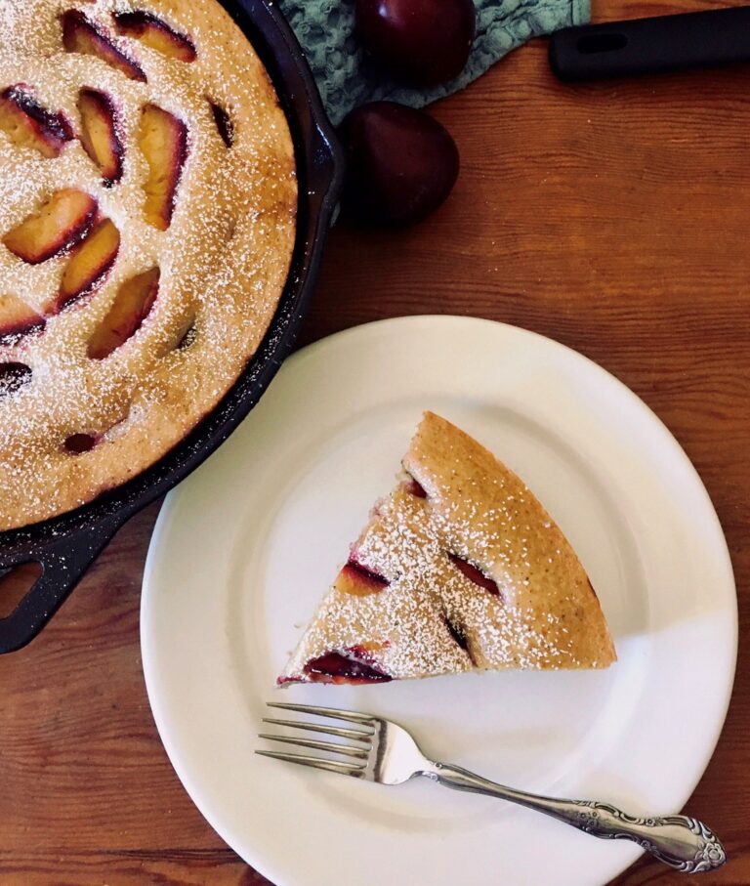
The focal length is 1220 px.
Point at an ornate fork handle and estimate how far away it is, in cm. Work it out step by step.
Position in the image: (604, 822)
Edge pixels: (426, 769), (725, 857)
Apparent span = √((725 - 426)² + (857 - 769)²) = 312 px
Real span ≈ 11.7 cm
Depth = focal length · real span / apparent span = 1220 · 11.7 / 312 = 45.8 cm
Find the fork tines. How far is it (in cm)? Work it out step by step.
Position in the image: (323, 745)
Edge pixels: (262, 733), (371, 747)
Apparent span = √((371 - 262)² + (747 - 733)²) = 110 px
Real span ≈ 4.3 cm
Depth = focal length · real span / apparent span = 1220 · 4.3 / 110 = 47.7 cm
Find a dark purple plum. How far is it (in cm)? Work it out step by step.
Position in the image: (396, 163)
Edge pixels: (386, 102), (406, 224)
Apparent span = √((406 - 386)² + (224 - 102)²) = 124 px
Real span ≈ 4.8 cm
Depth = focal length · real span / apparent span = 1220 · 4.8 / 124 = 47.2 cm
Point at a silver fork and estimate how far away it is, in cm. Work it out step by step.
Position in the image: (408, 760)
Edge pixels: (264, 721), (725, 858)
Apparent span = √((725 - 264)² + (858 - 721)²) = 481 px
Real span ≈ 18.2 cm
Depth = focal length · real span / apparent span = 1220 · 18.2 / 481 = 46.2 cm
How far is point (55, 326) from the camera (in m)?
0.43
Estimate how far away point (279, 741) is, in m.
0.48
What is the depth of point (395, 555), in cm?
45.7
